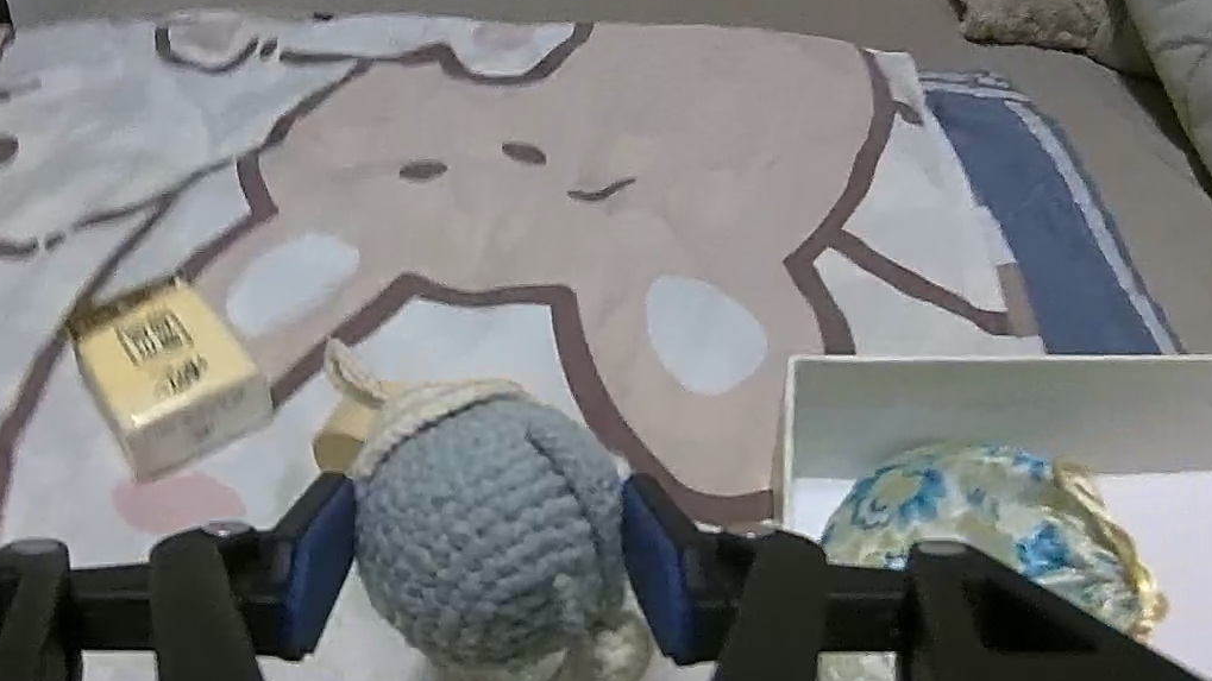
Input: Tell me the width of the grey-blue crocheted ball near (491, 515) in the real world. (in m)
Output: Approximately 0.041 m.
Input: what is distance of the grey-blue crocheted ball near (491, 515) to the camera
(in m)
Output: Approximately 0.120 m.
